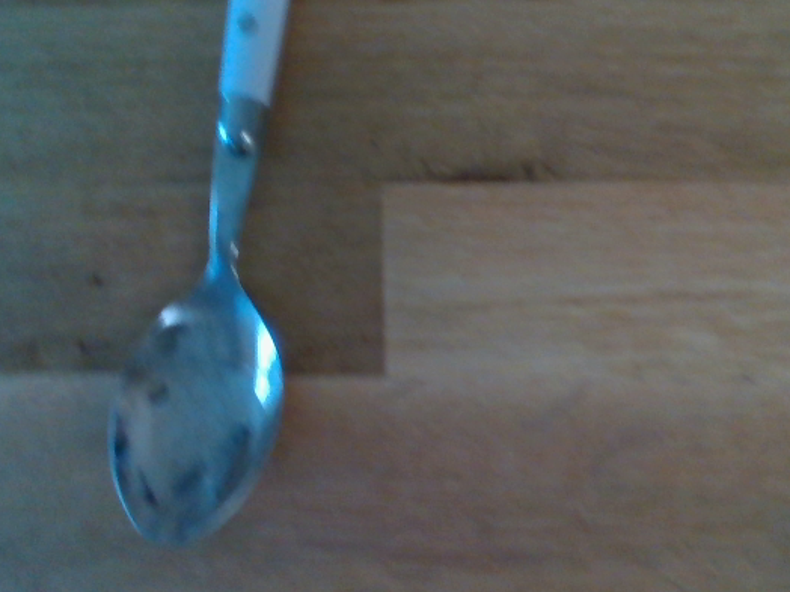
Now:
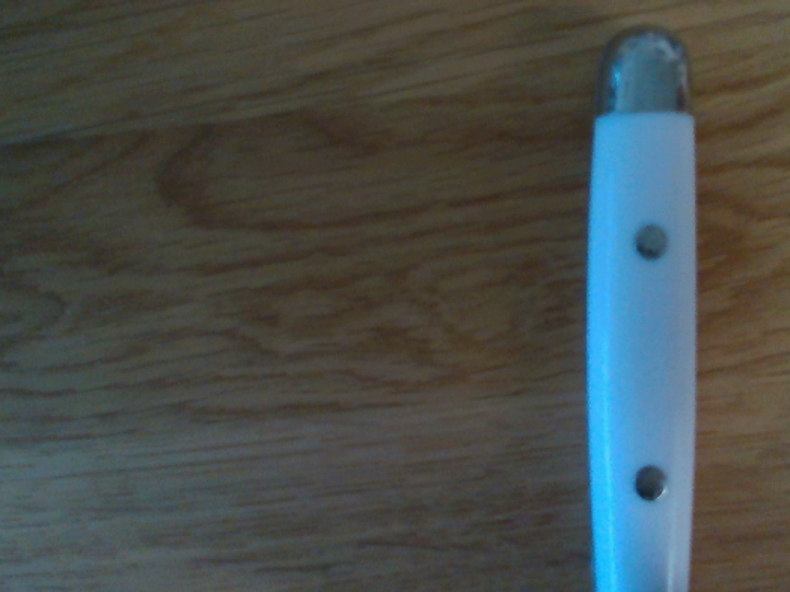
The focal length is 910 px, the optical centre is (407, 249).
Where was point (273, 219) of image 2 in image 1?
out of view
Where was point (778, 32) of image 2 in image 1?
out of view
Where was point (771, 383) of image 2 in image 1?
[342, 7]
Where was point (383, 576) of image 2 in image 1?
[116, 95]
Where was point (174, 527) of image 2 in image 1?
[6, 58]
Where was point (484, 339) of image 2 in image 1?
out of view
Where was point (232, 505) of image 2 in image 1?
[40, 49]
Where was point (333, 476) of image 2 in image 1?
[98, 38]
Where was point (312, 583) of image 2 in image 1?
[77, 95]
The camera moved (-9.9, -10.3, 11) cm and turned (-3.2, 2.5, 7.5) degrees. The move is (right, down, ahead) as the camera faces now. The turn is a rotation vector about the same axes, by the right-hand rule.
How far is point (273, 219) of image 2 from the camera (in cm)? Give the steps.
Match in image 1: out of view, so can't triangulate
Estimated depth ≈ 15.7 cm
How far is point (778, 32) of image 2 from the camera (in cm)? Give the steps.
Match in image 1: out of view, so can't triangulate
Estimated depth ≈ 15.1 cm
